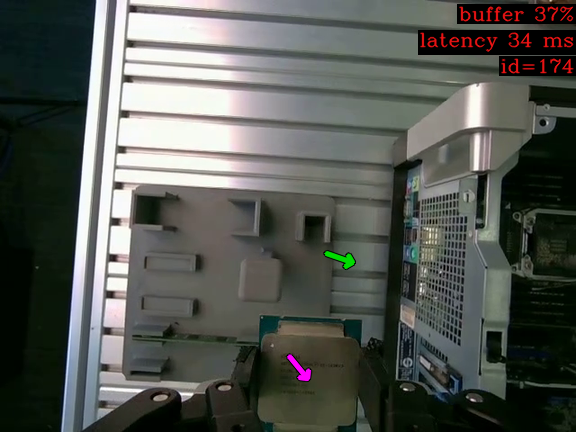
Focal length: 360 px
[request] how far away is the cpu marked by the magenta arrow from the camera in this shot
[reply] Roughly 15.2 cm.
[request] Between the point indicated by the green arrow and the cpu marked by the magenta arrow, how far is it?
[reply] Roughly 24.9 cm.
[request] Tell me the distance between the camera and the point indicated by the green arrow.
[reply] The point indicated by the green arrow sits about 39.1 cm away.
